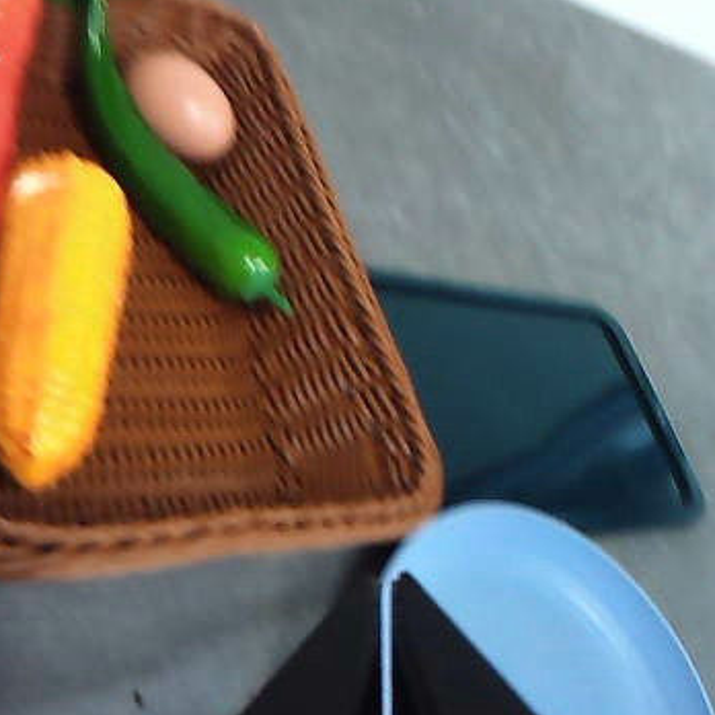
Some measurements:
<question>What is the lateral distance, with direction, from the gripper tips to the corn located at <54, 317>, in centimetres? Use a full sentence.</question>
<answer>To line the gripper up with the corn located at <54, 317>, it needs to move 11.3 centimetres to the left.</answer>
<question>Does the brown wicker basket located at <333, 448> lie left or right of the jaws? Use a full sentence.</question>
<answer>To grasp the brown wicker basket located at <333, 448>, the jaws have to slide left.</answer>
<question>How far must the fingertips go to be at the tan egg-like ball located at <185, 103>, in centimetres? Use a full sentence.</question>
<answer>Measured from the fingertips, the tan egg-like ball located at <185, 103> is 36.2 centimetres away.</answer>
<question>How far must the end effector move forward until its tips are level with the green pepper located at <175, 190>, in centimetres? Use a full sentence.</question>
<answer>In the gripper's forward direction, the gap from the tips to the green pepper located at <175, 190> measures 31.1 centimetres.</answer>
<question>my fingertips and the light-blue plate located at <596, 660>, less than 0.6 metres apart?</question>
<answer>yes</answer>
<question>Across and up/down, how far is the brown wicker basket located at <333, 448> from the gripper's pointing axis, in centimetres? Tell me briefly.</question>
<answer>Move 2.3 centimetres to the left and 9.4 centimetres down.</answer>
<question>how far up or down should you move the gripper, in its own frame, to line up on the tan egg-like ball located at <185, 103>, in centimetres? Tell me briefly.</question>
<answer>It's 3.7 centimetres up in the gripper's frame.</answer>
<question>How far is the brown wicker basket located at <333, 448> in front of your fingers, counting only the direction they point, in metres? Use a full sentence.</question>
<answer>The forward distance from the fingertips along the gripper's axis to the brown wicker basket located at <333, 448> is 0.248 metres.</answer>
